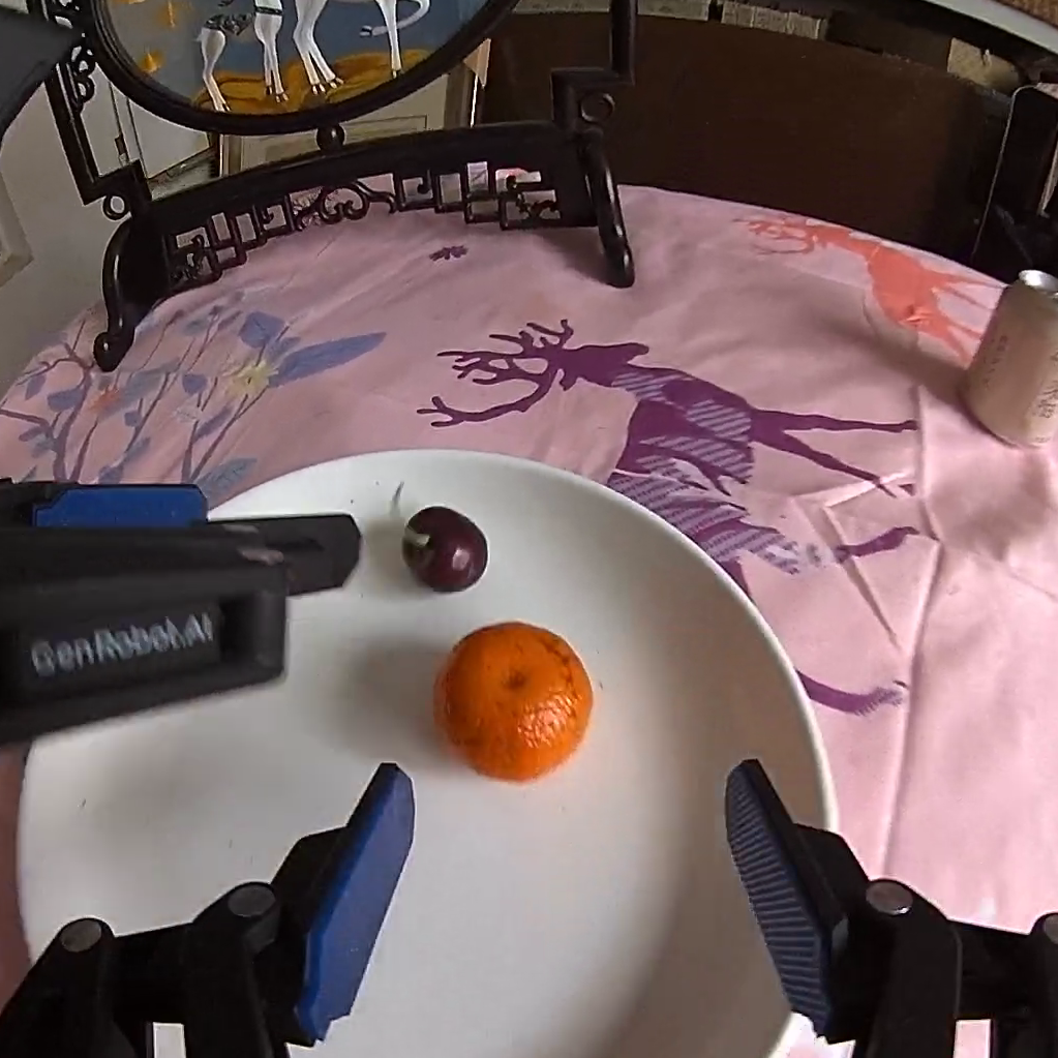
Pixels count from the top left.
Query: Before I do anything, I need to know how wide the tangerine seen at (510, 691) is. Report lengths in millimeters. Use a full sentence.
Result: The tangerine seen at (510, 691) is roughly 44 millimeters across.
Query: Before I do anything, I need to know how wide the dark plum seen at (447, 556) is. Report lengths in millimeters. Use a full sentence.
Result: The dark plum seen at (447, 556) is roughly 29 millimeters across.
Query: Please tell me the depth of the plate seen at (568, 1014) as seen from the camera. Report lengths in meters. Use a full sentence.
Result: From the lens, the plate seen at (568, 1014) is about 0.151 meters away.
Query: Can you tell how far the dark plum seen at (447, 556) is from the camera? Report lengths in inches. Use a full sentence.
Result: The estimated depth of the dark plum seen at (447, 556) from the camera is 8.2 inches.
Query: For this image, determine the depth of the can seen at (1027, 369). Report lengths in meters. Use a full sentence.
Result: The can seen at (1027, 369) lies at roughly 0.252 meters from the camera.
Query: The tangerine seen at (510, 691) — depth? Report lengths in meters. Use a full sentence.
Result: The distance from the camera to the tangerine seen at (510, 691) is 0.168 meters.
